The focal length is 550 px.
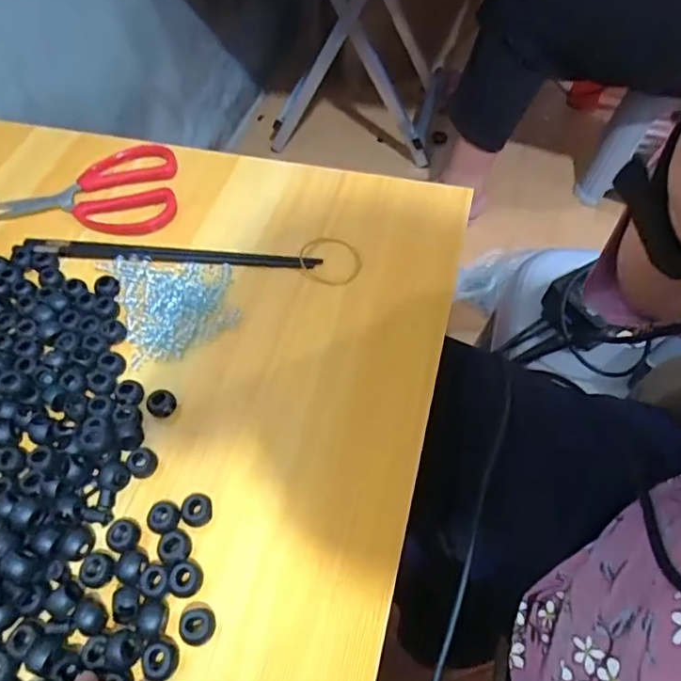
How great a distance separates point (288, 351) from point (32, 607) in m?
0.20

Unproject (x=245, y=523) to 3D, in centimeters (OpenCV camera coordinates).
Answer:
(-5.4, 10.4, 30.8)

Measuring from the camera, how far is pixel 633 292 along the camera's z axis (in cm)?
30.9

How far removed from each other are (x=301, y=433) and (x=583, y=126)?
5.027ft

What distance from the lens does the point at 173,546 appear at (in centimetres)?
29.1

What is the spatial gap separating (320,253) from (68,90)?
2.711 ft

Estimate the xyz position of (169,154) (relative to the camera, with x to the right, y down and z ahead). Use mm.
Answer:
(-154, -167, 499)

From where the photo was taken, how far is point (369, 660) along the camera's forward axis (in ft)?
0.89

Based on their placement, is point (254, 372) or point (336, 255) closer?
point (254, 372)

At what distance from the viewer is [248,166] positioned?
1.555 ft

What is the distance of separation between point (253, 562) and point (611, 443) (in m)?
0.28

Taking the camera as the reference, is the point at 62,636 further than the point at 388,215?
No

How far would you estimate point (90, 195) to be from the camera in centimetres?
47.2

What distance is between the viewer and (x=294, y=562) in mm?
297

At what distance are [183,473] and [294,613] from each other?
10.4cm

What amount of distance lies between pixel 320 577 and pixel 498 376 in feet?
0.72

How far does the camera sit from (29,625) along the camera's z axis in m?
0.27

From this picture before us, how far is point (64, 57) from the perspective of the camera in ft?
3.09

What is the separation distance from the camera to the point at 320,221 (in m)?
0.44

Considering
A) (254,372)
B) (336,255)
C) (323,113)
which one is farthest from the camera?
(323,113)

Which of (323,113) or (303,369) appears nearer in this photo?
(303,369)

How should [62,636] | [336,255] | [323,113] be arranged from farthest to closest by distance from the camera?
[323,113] > [336,255] > [62,636]

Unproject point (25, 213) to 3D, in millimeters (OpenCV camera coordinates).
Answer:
(-266, -107, 464)
